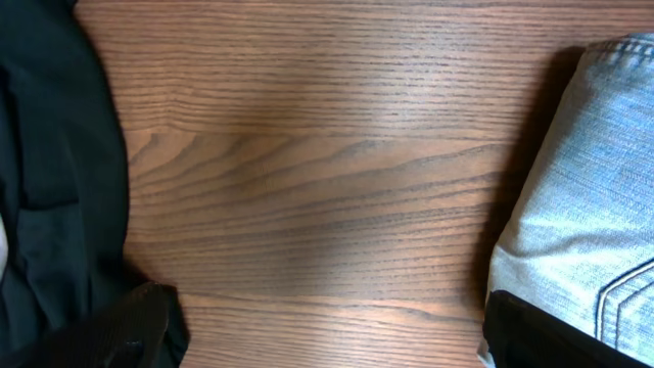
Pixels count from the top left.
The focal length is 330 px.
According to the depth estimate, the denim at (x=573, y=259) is 18.0 cm from the camera.
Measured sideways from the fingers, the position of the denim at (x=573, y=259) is 13.5 cm right.
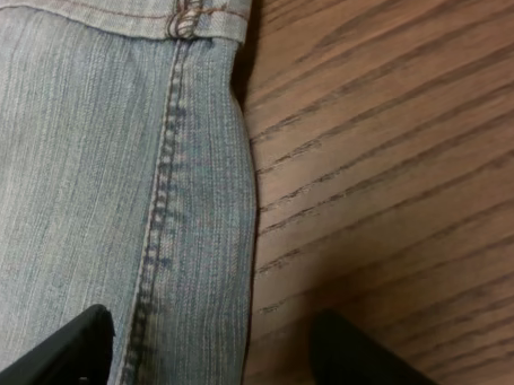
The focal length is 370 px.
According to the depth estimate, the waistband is 13.7 cm from the camera.
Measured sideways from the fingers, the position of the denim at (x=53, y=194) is 5.5 cm left.
